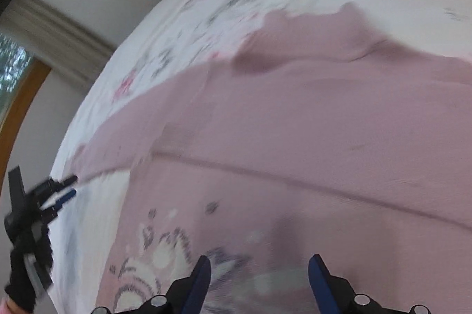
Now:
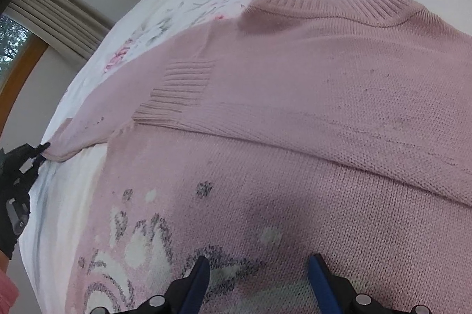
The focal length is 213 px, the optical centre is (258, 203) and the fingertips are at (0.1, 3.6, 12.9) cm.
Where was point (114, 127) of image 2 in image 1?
[132, 156]
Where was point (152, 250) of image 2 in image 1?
[175, 254]
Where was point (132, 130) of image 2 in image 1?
[150, 160]
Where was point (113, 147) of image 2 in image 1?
[135, 174]
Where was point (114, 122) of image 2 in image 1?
[131, 152]
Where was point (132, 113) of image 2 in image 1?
[148, 146]
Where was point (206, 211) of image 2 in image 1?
[216, 222]
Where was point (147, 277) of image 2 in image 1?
[172, 274]
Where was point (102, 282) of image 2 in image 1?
[132, 283]
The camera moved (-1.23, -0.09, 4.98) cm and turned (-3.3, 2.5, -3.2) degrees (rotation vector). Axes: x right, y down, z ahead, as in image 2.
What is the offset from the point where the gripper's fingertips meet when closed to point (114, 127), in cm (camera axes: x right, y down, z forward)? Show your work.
Same point in image 1: (132, 156)
Lens distortion: too large to triangulate
Estimated depth ~ 21.0 cm
Right of the camera ~ -18.2 cm
Down from the camera ~ -9.6 cm
Offset = (right, down, depth) - fingertips = (-18.2, -9.6, 21.0) - (0.1, 3.6, 12.9) = (-18.3, -13.2, 8.1) cm
Between the fingers? no
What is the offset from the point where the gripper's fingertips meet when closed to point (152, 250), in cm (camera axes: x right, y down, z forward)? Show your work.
Same point in image 1: (175, 254)
Lens distortion: noticeable, but triangulation still works here
Corrected for the turn = (175, 254) rotated by (3.3, -2.5, 3.2) degrees = (163, 237)
Shift in y = 237 - 250 = -13 px
Pixels from centre = 237 - 203 = 34 px
Depth = (focal length * move down - pixels from centre * move ahead) / shift = (213 * (-0.09) - 34 * 4.98) / (-13) = (-19.17 - 169.32) / (-13) = -188.49 / (-13) = 14.5 cm
Right of the camera ~ -8.1 cm
Down from the camera ~ 3.6 cm
Offset = (right, down, depth) - fingertips = (-8.1, 3.6, 14.5) - (0.1, 3.6, 12.9) = (-8.2, 0.0, 1.6) cm
Between the fingers? no
